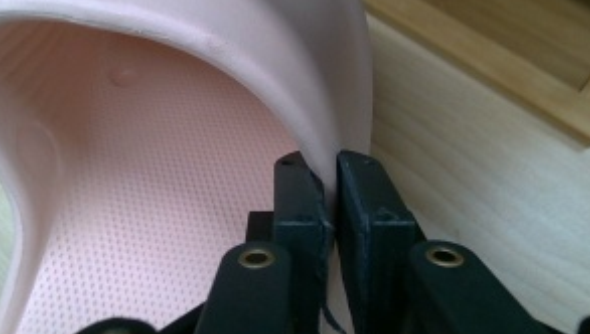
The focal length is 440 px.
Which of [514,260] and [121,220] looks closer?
[121,220]

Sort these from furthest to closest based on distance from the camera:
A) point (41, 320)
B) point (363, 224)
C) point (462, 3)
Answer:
point (462, 3) → point (41, 320) → point (363, 224)

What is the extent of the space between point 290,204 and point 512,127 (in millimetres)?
199

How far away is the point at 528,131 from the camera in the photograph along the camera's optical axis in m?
0.237

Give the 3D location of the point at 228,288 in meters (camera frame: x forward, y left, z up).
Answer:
(0.063, 0.010, -0.017)

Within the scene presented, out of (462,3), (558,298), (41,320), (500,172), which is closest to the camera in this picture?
(41,320)

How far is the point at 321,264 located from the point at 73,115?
0.129 m

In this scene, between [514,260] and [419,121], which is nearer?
[514,260]

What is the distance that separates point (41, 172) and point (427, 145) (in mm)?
184

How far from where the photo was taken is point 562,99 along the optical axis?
23.3cm

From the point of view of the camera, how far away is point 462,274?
6.5 cm

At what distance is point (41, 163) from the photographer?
15.2 cm

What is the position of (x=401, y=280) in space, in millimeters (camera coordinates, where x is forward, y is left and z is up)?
(75, -18, -19)

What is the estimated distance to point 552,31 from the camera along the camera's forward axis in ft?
0.822

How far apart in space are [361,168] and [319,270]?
2.5 centimetres

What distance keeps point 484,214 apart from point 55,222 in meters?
0.195

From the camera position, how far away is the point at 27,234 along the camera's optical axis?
0.148 m

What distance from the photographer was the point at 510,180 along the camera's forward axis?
230 mm

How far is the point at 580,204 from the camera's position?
0.734 feet

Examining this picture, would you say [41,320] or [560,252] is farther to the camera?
[560,252]

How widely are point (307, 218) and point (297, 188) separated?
0.040ft

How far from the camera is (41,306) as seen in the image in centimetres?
14.2

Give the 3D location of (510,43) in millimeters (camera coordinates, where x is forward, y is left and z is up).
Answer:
(250, -124, 71)
